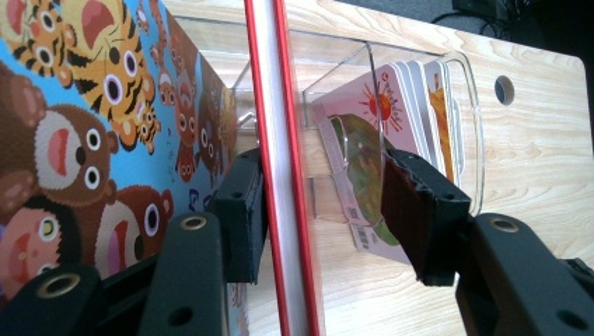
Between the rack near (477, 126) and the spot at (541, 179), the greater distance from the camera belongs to the spot at (541, 179).
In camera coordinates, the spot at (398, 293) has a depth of 380 millimeters.
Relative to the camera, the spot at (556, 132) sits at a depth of 545 millimeters.
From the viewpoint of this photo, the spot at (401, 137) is 240 millimeters away.
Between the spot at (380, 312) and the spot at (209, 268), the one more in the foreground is the spot at (209, 268).
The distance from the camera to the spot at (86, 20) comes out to 78 millimeters.
